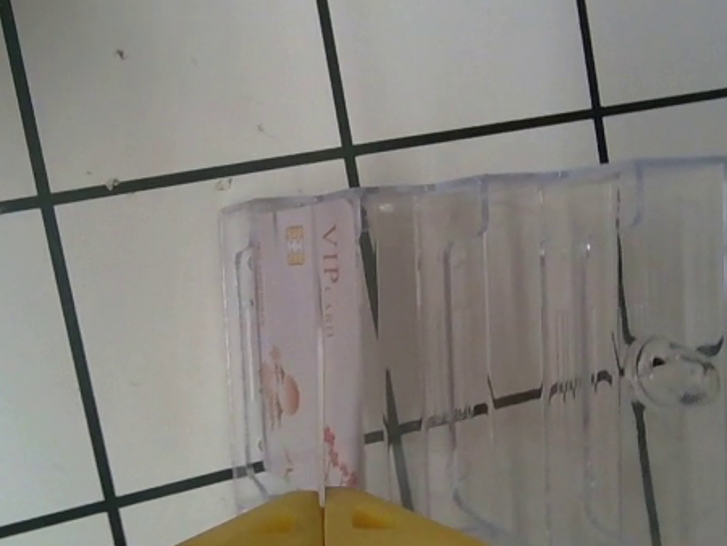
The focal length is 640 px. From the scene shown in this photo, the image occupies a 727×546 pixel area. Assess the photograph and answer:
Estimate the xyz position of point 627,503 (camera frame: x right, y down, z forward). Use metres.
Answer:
(0.104, 0.091, 0.259)

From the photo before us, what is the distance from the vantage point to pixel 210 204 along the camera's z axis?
0.679 feet

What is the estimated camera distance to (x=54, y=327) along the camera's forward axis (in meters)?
0.19

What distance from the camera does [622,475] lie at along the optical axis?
25.8 cm

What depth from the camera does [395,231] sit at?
22.7 centimetres

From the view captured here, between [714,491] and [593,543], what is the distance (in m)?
0.06

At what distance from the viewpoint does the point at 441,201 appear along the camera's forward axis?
232mm

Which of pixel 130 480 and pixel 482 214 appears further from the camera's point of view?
pixel 482 214

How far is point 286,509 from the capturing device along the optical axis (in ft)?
0.26

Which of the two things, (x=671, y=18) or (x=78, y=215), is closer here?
(x=78, y=215)

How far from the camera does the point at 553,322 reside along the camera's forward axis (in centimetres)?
24.7

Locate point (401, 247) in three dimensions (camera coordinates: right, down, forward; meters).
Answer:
(0.013, -0.009, 0.227)

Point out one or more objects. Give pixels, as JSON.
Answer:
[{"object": "clear plastic tray", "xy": [550, 378]}, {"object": "pale credit card", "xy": [310, 330]}]

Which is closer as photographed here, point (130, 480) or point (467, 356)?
point (130, 480)

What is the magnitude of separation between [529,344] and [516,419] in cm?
2.8

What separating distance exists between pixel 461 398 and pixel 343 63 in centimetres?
12.6

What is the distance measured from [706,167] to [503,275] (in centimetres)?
10.0

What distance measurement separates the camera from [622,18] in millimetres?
254
